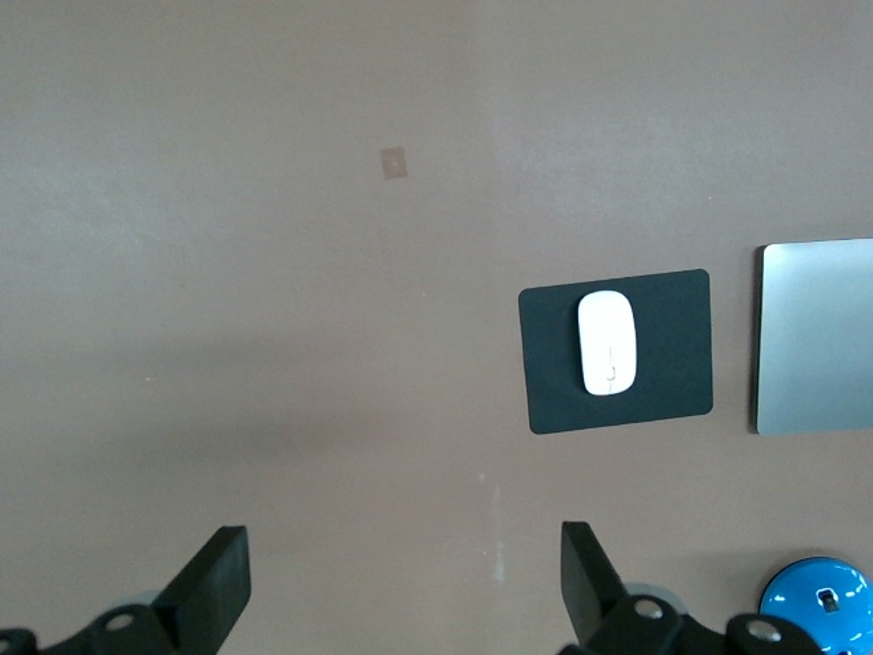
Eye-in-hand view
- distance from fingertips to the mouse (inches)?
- approx. 17.2 in
